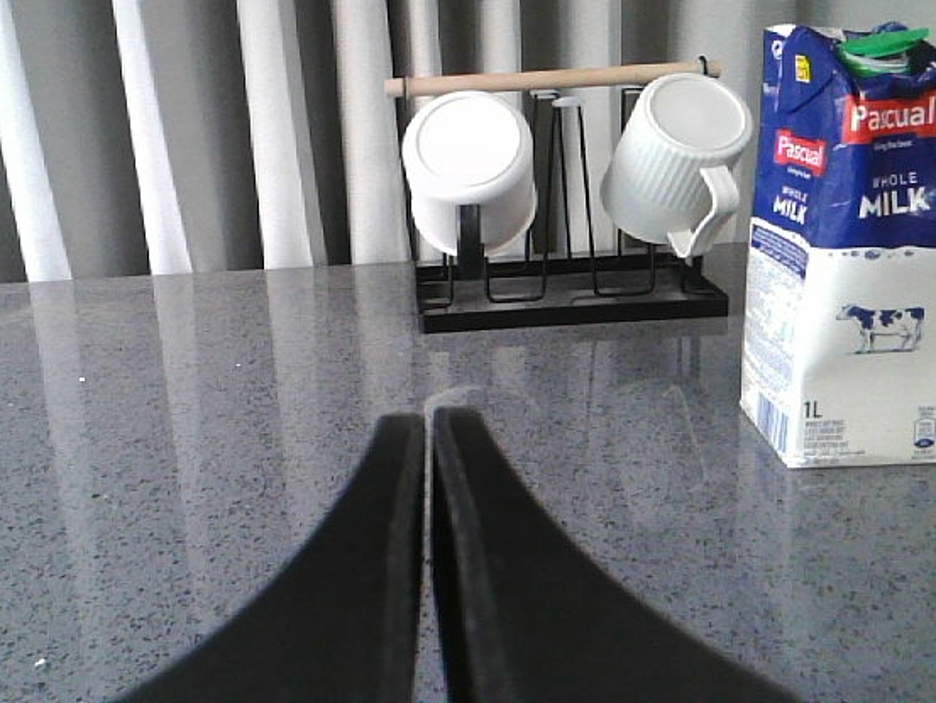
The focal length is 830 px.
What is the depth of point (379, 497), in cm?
8.8
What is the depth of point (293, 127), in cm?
75.1
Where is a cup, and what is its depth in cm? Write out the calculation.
Location: (671, 193)
Endpoints: (649, 241), (718, 81)
Size in pixels = √((718 − 649)² + (241 − 81)²) = 174 px
Actual size ≈ 11.8 cm
Depth = focal length × actual size / size in pixels = 830 × 11.8 / 174 = 56.3 cm
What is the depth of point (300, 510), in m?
0.385
